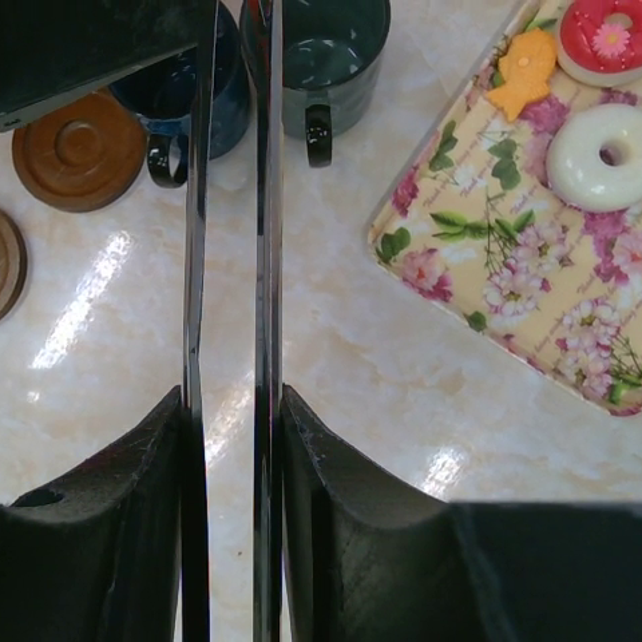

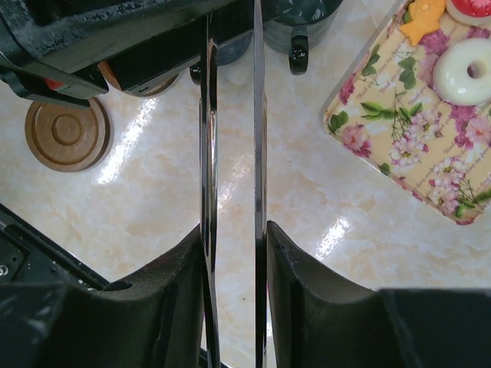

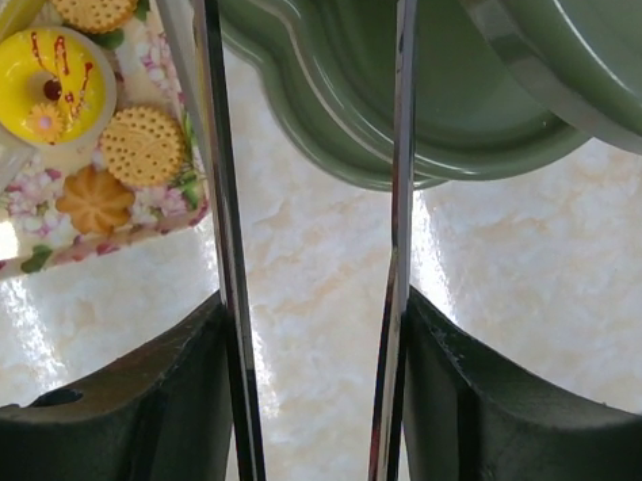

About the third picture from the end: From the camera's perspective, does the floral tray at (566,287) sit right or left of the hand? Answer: right
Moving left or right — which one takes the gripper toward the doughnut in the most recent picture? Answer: left
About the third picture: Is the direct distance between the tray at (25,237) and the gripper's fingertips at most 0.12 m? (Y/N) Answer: N
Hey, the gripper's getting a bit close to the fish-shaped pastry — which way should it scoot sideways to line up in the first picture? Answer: right
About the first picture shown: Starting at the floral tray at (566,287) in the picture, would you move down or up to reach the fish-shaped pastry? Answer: up
